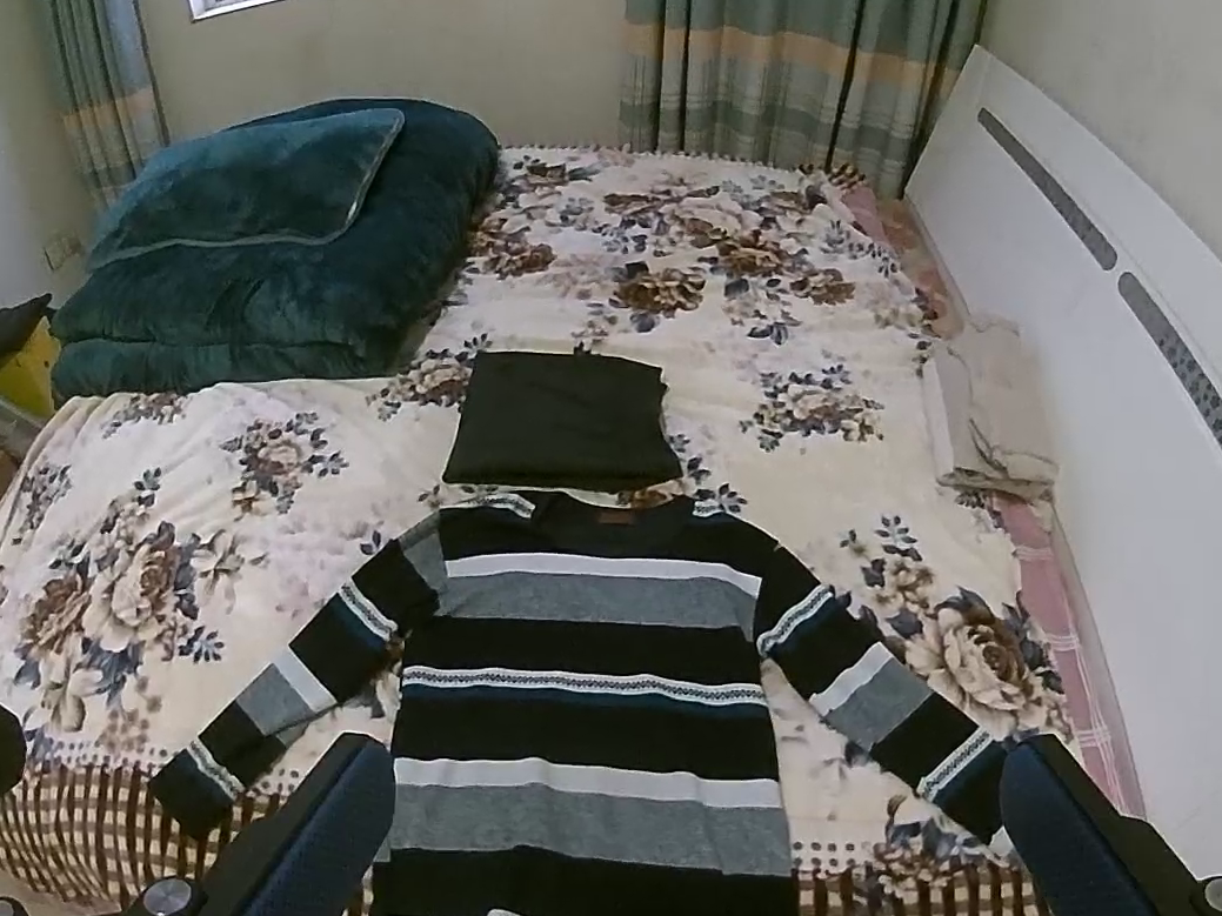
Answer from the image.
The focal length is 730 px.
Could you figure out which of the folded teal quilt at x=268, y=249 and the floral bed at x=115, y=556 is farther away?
the folded teal quilt
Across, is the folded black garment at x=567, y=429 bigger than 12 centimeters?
yes
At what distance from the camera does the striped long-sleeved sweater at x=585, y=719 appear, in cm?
78.3 centimeters
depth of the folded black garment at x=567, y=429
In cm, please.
102.1 centimeters
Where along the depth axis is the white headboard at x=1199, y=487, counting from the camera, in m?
0.779 meters
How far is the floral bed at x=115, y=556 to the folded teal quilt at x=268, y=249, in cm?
59.5 centimeters
